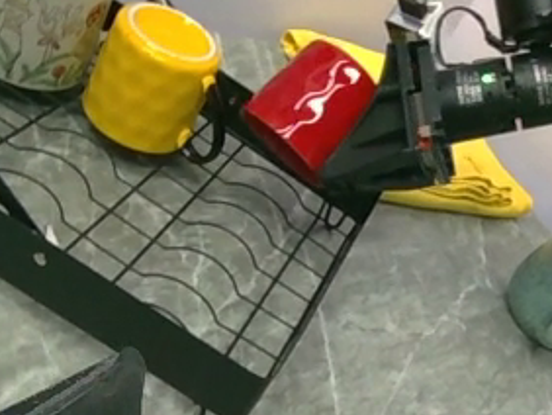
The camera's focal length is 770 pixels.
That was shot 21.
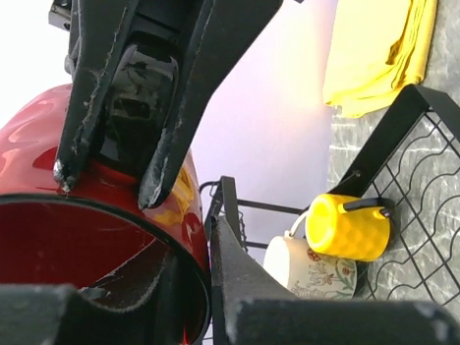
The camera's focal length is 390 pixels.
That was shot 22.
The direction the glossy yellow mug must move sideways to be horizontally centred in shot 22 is left.
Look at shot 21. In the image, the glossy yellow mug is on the left.
